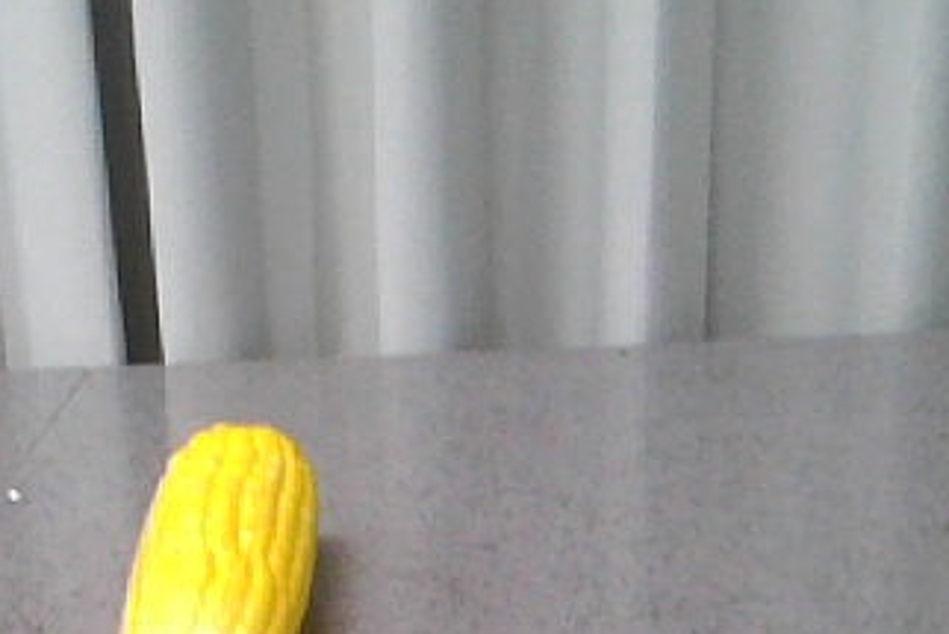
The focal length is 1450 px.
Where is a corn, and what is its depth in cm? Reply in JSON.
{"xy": [225, 549], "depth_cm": 37.9}
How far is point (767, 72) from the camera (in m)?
0.70
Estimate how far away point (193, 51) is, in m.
0.71
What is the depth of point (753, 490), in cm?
52.3
